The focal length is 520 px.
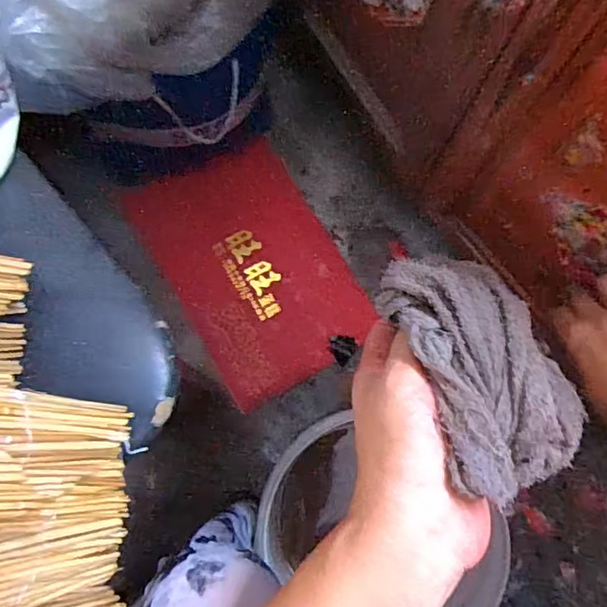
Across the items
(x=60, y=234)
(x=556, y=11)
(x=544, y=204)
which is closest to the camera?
(x=556, y=11)

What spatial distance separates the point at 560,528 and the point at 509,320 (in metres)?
0.663

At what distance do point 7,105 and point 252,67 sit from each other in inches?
11.85

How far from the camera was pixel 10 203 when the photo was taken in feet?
1.342

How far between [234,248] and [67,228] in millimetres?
401

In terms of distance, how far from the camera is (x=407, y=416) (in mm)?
235

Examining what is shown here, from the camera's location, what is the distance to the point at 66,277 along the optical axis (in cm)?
42.5

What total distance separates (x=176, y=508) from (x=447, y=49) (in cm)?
61.8

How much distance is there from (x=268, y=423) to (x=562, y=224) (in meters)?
0.478

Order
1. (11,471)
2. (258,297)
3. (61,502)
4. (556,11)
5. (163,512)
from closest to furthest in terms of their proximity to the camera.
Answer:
(11,471)
(61,502)
(556,11)
(163,512)
(258,297)

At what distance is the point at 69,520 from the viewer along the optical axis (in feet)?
1.065

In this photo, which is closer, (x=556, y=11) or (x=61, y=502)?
(x=61, y=502)

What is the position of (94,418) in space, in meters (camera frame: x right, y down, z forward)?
(-0.132, 0.073, 0.329)

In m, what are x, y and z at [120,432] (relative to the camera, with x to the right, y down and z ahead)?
(-0.120, 0.085, 0.340)

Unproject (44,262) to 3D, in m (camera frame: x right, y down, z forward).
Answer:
(-0.211, -0.033, 0.422)

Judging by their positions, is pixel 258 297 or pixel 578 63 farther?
pixel 258 297

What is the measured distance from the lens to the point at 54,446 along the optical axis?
0.978ft

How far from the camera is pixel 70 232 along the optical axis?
44.1 centimetres

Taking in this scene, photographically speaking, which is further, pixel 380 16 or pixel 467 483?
pixel 380 16

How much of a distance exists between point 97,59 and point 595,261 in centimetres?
50.5

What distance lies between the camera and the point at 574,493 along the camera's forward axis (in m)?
0.765

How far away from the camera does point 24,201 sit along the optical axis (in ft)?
1.363

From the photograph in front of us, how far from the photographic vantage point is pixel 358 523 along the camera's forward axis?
0.229 metres
